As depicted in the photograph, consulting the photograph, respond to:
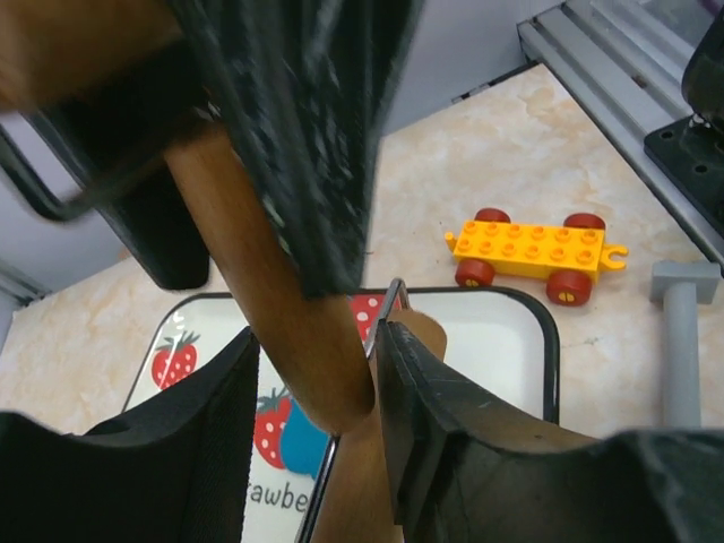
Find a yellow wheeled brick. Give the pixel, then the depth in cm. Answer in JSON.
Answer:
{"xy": [533, 249], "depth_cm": 34.4}

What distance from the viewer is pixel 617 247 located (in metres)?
0.329

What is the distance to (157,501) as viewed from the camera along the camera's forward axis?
5.2 centimetres

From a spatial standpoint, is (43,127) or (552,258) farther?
(552,258)

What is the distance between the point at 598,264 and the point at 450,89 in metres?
0.303

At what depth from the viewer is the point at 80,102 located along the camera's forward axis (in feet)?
0.249

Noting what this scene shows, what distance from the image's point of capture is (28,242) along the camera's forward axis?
61.7cm

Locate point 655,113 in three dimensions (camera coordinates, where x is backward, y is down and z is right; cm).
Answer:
(-40.1, -12.5, 23.1)

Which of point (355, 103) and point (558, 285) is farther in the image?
point (558, 285)

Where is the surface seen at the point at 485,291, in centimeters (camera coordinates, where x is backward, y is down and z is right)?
(-35.6, 1.4, 8.7)

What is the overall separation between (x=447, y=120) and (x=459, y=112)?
1.4 cm

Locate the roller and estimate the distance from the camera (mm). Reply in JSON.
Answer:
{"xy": [312, 339], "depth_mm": 105}

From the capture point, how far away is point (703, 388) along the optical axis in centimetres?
28.7

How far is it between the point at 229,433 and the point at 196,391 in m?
0.014

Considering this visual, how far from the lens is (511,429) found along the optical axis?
73 millimetres

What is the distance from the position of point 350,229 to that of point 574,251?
288 mm

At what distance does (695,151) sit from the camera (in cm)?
36.0

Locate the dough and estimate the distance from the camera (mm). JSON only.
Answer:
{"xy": [301, 441], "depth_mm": 355}

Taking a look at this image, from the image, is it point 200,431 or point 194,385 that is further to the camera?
point 194,385

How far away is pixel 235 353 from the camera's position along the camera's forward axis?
11.5 centimetres
